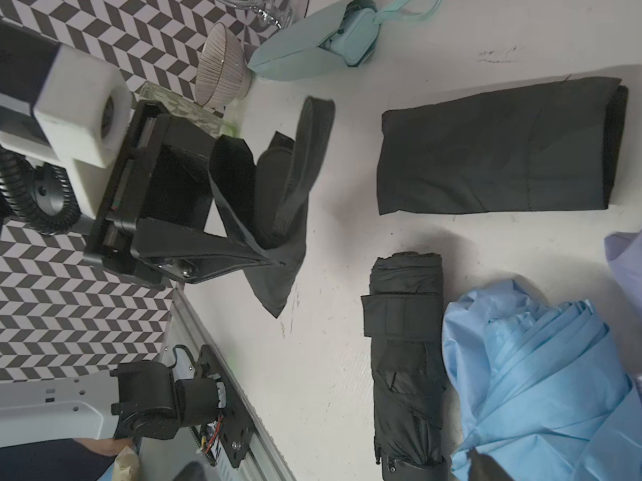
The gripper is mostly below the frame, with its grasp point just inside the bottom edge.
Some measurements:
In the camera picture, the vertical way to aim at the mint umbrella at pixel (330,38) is up.
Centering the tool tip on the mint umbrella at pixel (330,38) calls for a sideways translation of 0.018 m to the right.
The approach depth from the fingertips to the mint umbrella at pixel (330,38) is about 0.359 m.
